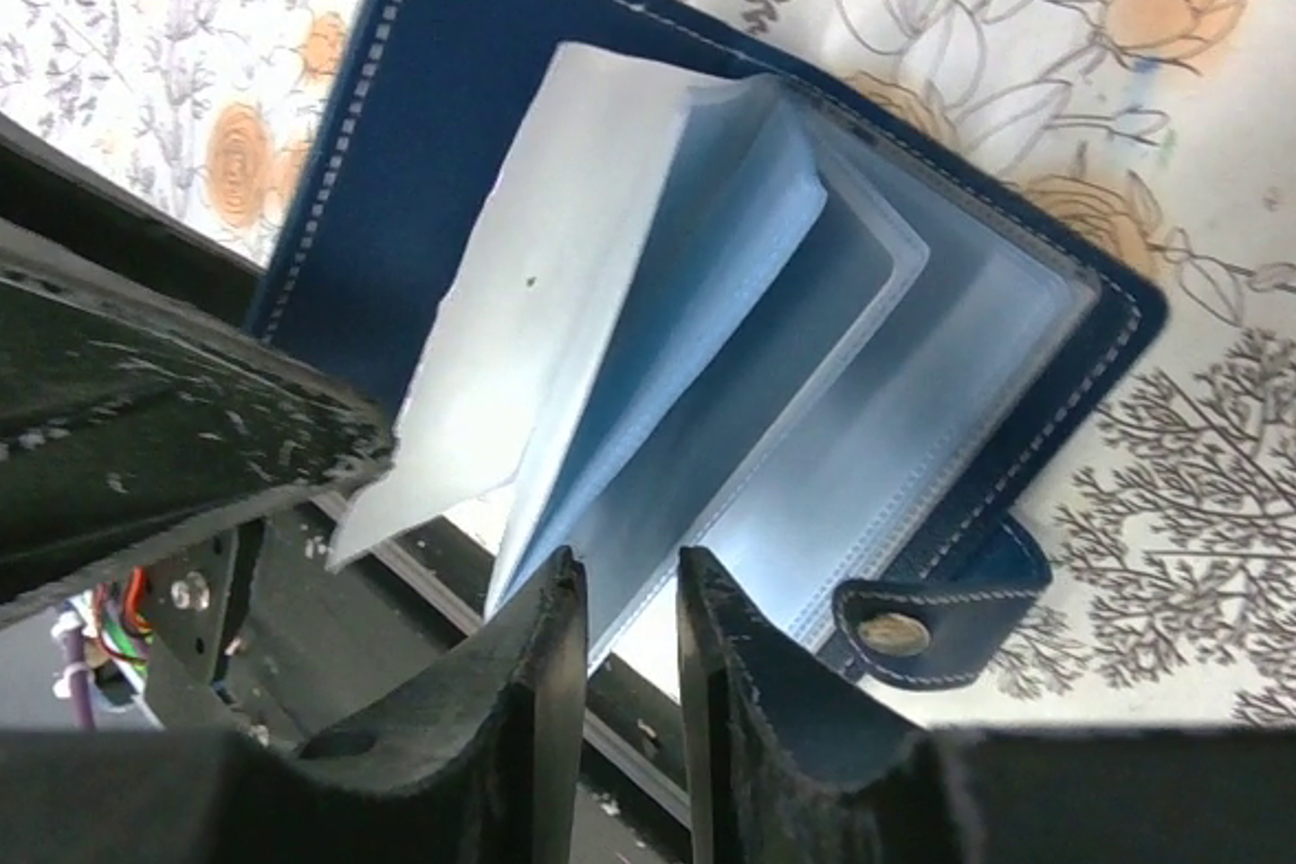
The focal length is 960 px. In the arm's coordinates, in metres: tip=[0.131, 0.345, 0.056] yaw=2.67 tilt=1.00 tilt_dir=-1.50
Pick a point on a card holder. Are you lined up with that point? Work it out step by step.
Card holder: pixel (920, 557)
Spot straight below the gripper: (631, 569)
Error right in the image ~ 0.034 m
Error up in the image ~ 0.002 m
Image right, in the arm's axes = (cos(yaw), sin(yaw)) = (cos(2.67), sin(2.67)) = (-0.891, 0.454)
Image up, in the arm's axes = (-sin(yaw), cos(yaw)) = (-0.454, -0.891)
Move = error right * image right + error up * image up = 0.034 * (-0.891, 0.454) + 0.002 * (-0.454, -0.891) = (-0.031, 0.014) m
Target = tip + move = (0.131, 0.345) + (-0.031, 0.014) = (0.100, 0.359) m
Length of the move = sqrt((-0.031)**2 + 0.014**2) = 0.034 m
Lined up (within 0.02 m)? 0.034 >= 0.02, so no
